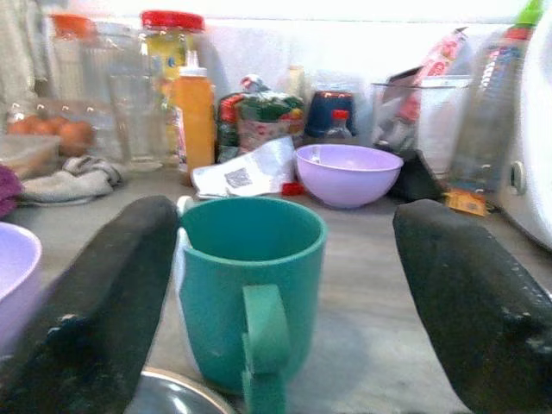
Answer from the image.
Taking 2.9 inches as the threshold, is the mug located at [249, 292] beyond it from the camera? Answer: Yes
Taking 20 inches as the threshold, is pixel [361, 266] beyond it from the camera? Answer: No
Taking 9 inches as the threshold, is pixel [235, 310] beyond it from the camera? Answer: No
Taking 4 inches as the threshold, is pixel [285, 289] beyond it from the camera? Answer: Yes
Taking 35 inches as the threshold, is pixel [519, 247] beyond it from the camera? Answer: No
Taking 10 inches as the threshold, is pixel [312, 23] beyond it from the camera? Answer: Yes
